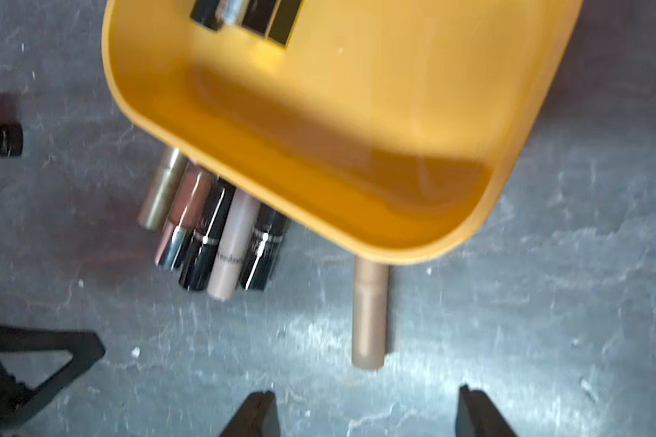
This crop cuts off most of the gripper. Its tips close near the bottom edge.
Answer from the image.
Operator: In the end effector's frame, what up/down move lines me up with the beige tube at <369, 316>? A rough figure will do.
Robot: 9 cm down.
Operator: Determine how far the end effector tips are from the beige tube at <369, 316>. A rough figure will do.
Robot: 15 cm.
